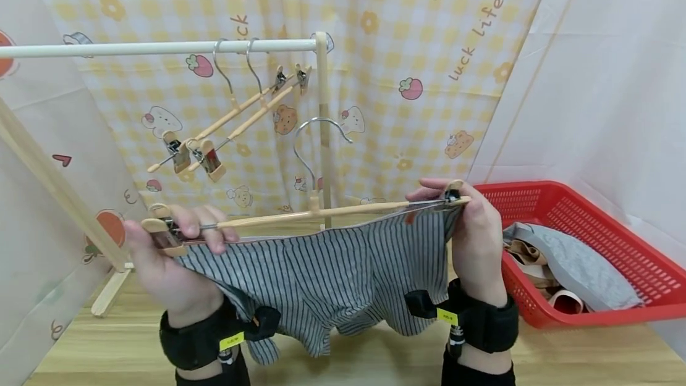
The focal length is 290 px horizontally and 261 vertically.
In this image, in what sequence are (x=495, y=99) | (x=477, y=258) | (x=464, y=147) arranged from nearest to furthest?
(x=477, y=258)
(x=495, y=99)
(x=464, y=147)

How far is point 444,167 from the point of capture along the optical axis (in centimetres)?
65.5

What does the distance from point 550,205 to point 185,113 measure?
2.676ft

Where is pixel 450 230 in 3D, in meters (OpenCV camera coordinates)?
(0.120, 0.046, 0.327)

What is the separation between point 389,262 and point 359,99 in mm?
373

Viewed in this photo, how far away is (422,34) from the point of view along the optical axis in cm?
46.5

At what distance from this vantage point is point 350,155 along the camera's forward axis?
2.108 ft

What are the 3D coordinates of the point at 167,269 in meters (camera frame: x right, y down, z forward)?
(-0.142, 0.069, 0.227)

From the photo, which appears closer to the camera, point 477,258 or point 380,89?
point 477,258

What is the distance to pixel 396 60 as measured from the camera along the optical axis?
485mm

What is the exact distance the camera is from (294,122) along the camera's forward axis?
59.1 cm

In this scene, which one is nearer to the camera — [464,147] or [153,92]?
[153,92]

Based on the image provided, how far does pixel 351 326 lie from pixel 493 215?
280 mm

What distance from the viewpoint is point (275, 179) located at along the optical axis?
2.122 feet

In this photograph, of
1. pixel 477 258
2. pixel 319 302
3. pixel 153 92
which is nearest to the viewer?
pixel 477 258

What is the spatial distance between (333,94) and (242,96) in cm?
16.6

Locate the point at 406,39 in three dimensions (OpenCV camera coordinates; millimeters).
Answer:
(101, -271, 466)

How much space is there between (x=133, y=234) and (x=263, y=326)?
0.156 m

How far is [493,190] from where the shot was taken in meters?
0.693

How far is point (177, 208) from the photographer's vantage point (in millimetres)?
227

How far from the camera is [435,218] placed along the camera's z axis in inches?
12.33

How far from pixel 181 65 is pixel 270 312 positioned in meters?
0.477
